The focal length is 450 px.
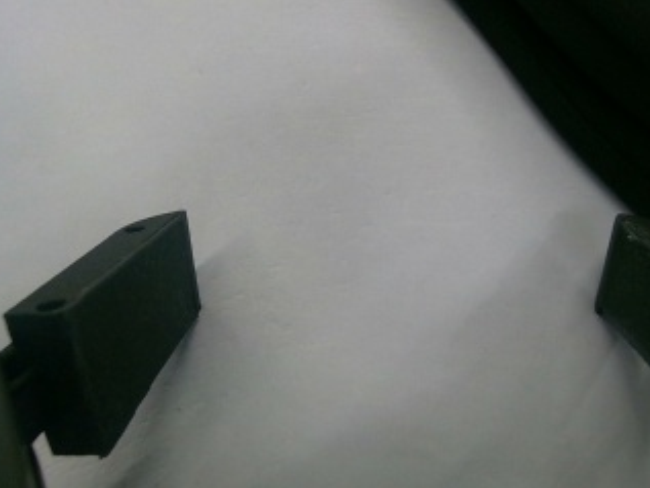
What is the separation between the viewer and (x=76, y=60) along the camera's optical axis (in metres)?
0.135

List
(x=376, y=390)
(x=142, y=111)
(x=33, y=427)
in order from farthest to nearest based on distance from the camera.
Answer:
(x=142, y=111) > (x=376, y=390) > (x=33, y=427)

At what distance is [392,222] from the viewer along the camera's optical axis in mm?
107

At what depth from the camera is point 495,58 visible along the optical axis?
12.8cm

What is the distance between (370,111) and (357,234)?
38mm

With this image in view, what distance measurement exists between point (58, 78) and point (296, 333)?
10.1 centimetres

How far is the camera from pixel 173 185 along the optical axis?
0.115 metres

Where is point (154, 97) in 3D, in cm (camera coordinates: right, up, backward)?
(-4.7, 4.0, -12.8)

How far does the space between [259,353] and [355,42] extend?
9.4 cm

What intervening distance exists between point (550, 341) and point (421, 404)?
0.032 metres

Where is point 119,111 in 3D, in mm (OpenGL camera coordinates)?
(-55, 36, -126)

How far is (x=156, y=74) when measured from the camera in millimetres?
131

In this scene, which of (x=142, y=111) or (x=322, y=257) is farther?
(x=142, y=111)

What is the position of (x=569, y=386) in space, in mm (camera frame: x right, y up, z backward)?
(52, -30, -89)

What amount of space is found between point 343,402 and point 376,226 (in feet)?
0.135

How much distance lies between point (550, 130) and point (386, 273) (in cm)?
6.3

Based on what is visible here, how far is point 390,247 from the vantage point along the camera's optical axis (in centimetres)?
10.5

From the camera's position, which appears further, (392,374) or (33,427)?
(392,374)

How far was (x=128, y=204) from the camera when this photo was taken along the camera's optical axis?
11.4 cm

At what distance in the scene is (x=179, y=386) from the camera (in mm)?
95

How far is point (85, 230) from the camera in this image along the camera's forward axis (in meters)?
0.112

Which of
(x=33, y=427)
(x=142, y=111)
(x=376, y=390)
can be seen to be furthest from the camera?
(x=142, y=111)
